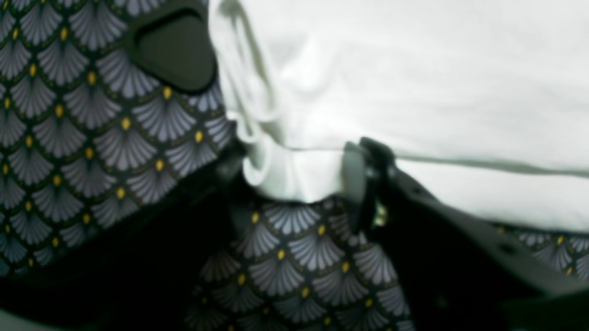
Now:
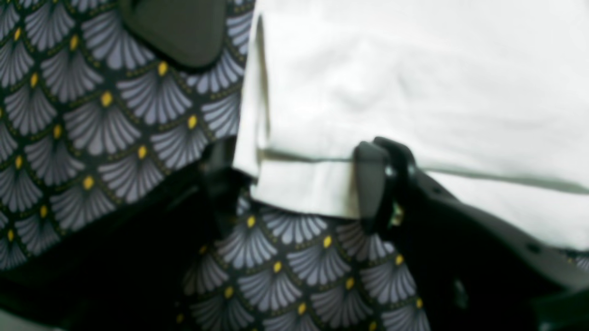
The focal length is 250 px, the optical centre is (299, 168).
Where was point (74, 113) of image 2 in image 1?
[103, 137]
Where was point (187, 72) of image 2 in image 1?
[188, 94]
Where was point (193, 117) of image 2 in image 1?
[199, 133]
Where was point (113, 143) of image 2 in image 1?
[136, 160]
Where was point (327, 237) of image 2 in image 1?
[321, 226]
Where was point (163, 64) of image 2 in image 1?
[167, 89]
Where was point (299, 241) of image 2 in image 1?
[297, 231]
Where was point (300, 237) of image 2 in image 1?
[297, 227]
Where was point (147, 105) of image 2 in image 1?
[159, 126]
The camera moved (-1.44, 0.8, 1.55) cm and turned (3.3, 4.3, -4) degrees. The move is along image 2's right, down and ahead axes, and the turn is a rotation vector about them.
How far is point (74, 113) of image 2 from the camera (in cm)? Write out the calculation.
Same point in image 1: (103, 137)
Lens distortion: small
With the camera's turn undone = (103, 137) rotated by (-3.3, -4.3, 4) degrees = (75, 135)
Parallax in y = 135 − 113 = 22 px
Pixels from centre = 135 − 168 = -33 px
Depth = (focal length × move down − pixels from centre × move ahead) / parallax = (250 × 0.8 − (-33) × 1.55) / 22 = (200 − (-51.15)) / 22 = 251.15 / 22 = 11.4 cm
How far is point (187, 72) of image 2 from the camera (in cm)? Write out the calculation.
Same point in image 1: (188, 94)
Lens distortion: small
With the camera's turn undone = (188, 94) rotated by (-3.3, -4.3, 4) degrees = (172, 99)
Parallax in y = 99 − 72 = 27 px
Pixels from centre = 99 − 168 = -69 px
Depth = (focal length × move down − pixels from centre × move ahead) / parallax = (250 × 0.8 − (-69) × 1.55) / 27 = (200 − (-106.95)) / 27 = 306.95 / 27 = 11.4 cm
